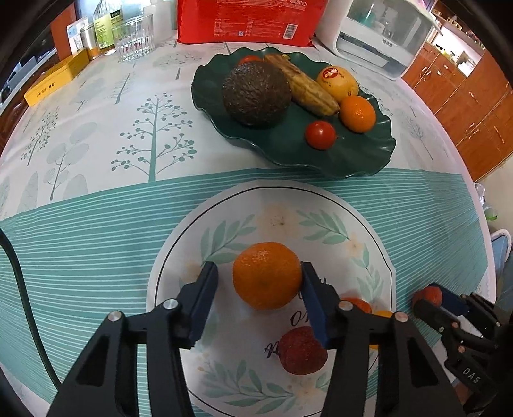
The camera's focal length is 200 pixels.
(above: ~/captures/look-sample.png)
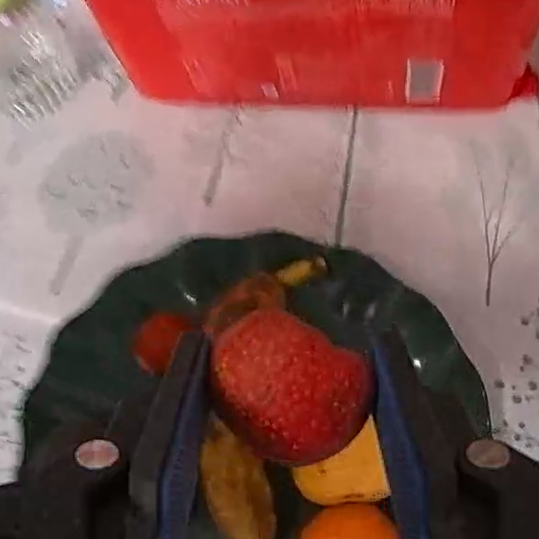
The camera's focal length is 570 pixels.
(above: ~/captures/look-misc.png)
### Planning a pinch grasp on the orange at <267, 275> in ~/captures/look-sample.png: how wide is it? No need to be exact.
roughly 0.04 m

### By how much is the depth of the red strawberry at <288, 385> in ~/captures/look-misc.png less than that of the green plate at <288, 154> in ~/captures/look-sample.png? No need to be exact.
0.05 m

